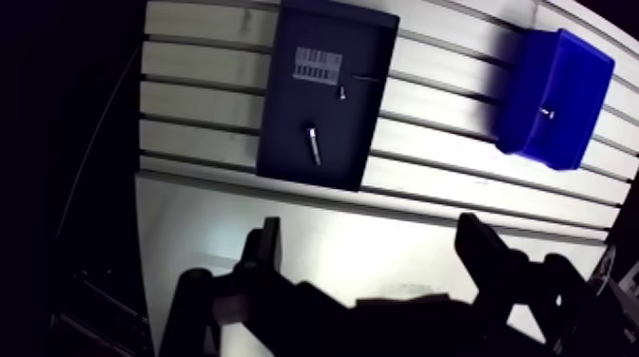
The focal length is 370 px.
Of the two, the surface at (267,244) and the much smaller screw at (342,92), which one is farther back?
Answer:
The much smaller screw at (342,92) is deeper.
Of the two, the white label at (319,65) and the surface at (157,287), which one is farther back?
Answer:
The surface at (157,287) is deeper.
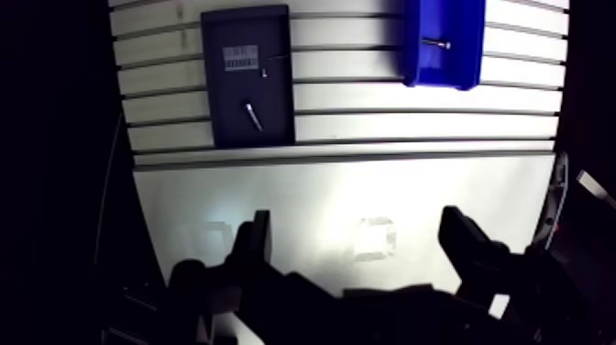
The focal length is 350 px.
Of the two, the surface at (372,188) and the surface at (135,61), which one is farther back?
Answer:
The surface at (372,188) is deeper.
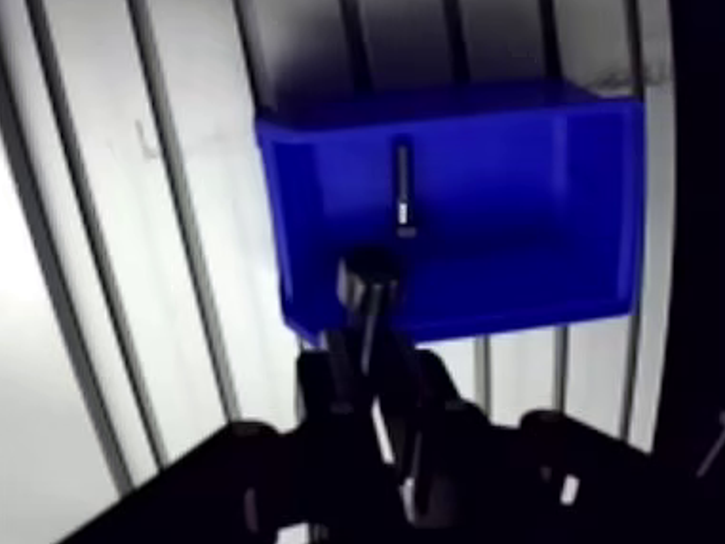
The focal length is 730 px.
Of the two, the dark round-headed metal bolt at (370,276) and the slotted aluminium table at (99,151), which one is farther back?
Answer:
The slotted aluminium table is deeper.
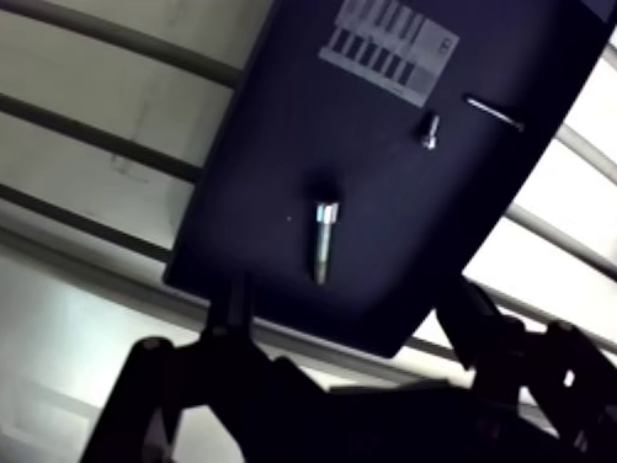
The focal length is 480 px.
Of the two, the surface at (516,264) and the tray at (249,185), which one is farther back?
Answer:
The surface at (516,264) is deeper.
